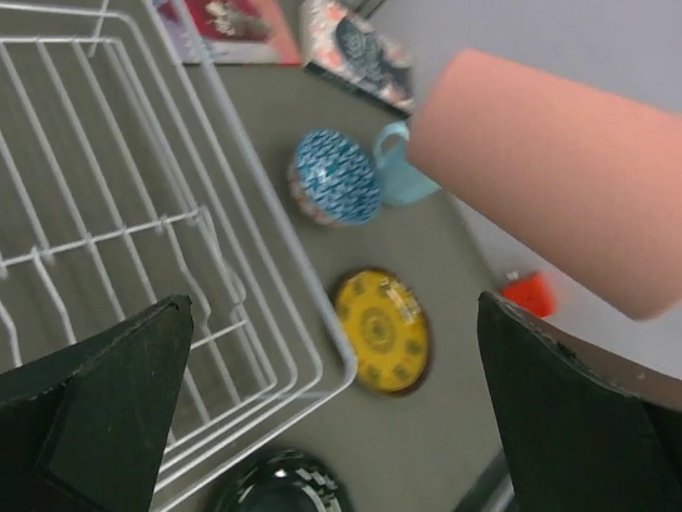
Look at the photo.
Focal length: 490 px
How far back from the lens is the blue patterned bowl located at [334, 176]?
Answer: It's 21.9 inches away.
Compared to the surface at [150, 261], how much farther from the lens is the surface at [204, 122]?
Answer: The surface at [204, 122] is farther by 3.5 inches.
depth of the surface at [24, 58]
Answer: 16.5 inches or so.
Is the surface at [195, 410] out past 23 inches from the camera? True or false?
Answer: False.
